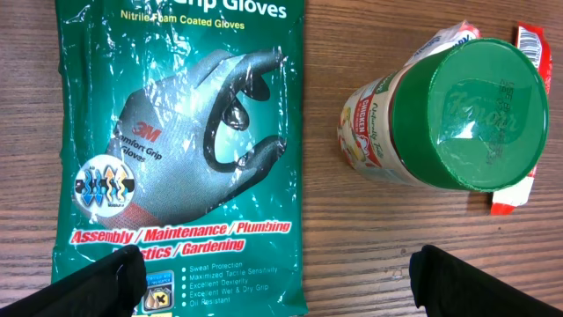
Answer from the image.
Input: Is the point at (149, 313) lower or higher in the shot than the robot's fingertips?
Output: Lower
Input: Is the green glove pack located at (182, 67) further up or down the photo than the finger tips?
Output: Up
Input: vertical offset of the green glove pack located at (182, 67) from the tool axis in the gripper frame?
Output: Up 1.9 inches
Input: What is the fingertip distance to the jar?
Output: Around 3.4 inches
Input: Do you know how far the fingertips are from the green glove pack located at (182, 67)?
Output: Around 4.6 inches
